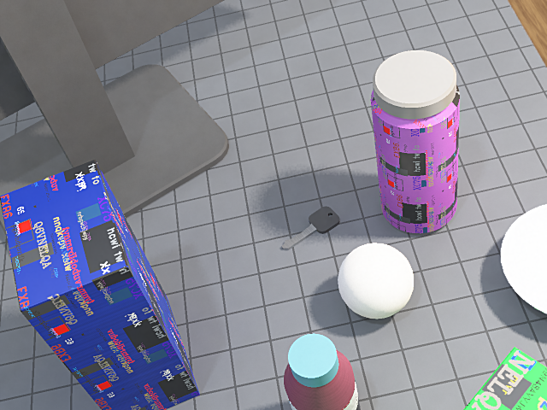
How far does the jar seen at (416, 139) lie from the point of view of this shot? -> 54.7 cm.
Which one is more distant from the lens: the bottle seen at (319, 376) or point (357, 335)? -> Point (357, 335).
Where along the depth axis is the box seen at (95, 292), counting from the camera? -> 45.5 cm.
